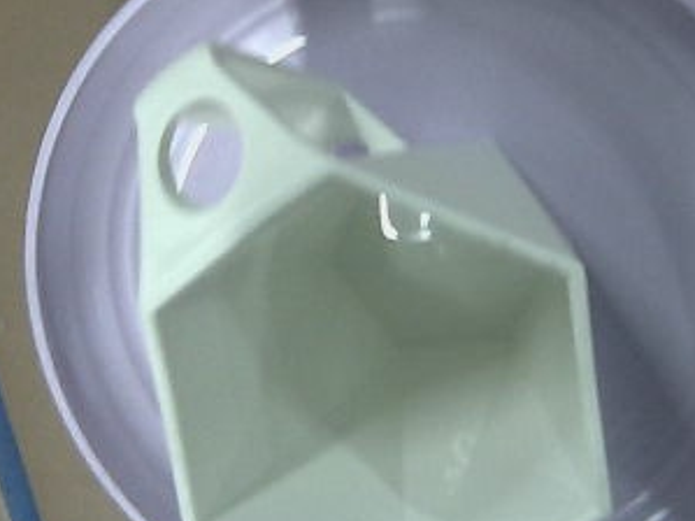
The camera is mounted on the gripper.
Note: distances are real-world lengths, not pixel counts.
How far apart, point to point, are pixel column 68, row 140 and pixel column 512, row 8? ~11.8 centimetres.
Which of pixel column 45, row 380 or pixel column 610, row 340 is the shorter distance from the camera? Pixel column 610, row 340.
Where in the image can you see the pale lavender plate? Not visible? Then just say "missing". column 654, row 87
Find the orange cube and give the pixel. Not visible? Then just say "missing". missing
